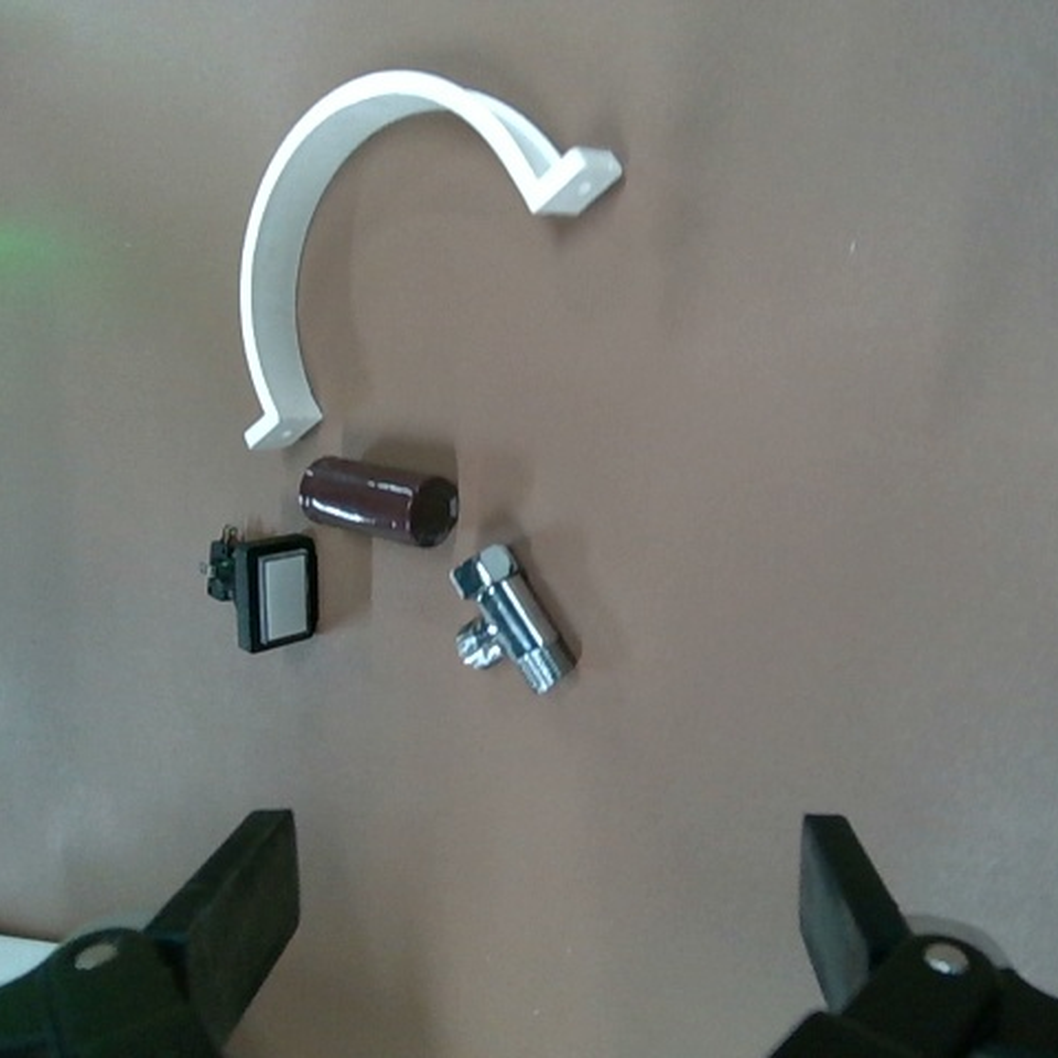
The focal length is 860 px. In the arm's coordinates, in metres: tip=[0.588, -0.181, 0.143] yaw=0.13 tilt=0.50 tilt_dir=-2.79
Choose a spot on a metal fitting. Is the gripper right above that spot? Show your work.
Metal fitting: at (514, 629)
Where the gripper would land: (778, 642)
Offset right in the picture ≈ -0.098 m
Offset up in the picture ≈ -0.003 m
Picture right, in the arm's axes = (cos(yaw), sin(yaw)) = (cos(0.13), sin(0.13)) = (0.992, 0.130)
Picture up, in the arm's axes = (-sin(yaw), cos(yaw)) = (-0.130, 0.992)
Move = offset right · picture right + offset up · picture up = -0.098 · (0.992, 0.130) + (-0.003) · (-0.130, 0.992) = (-0.097, -0.016) m
New position = tip + move = (0.588, -0.181) + (-0.097, -0.016) = (0.491, -0.197) m
Length of the move = √((-0.097)² + (-0.016)²) = 0.098 m
Lined up (within 0.02 m)? 0.098 ≥ 0.02, so no
